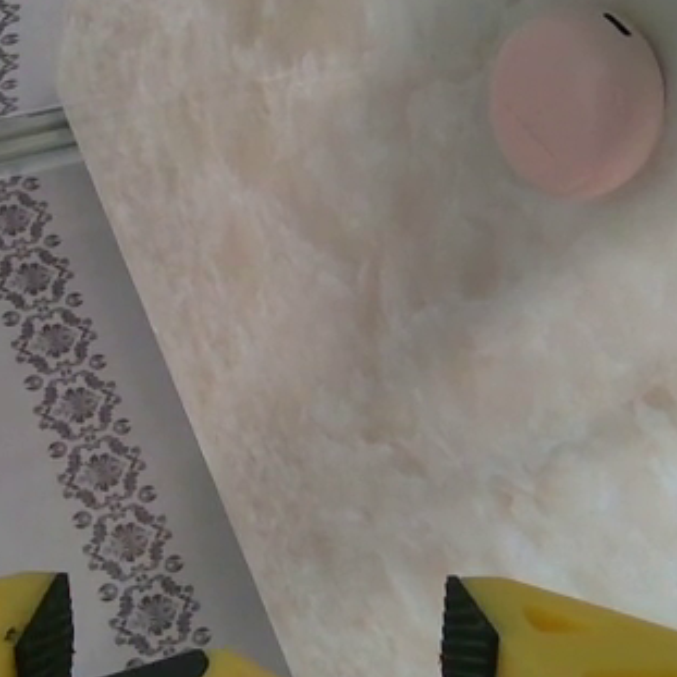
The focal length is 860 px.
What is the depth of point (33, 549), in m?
0.666
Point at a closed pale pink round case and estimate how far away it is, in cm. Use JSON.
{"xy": [575, 103], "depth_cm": 20.9}
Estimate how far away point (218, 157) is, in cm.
47.2
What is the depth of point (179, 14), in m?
0.462
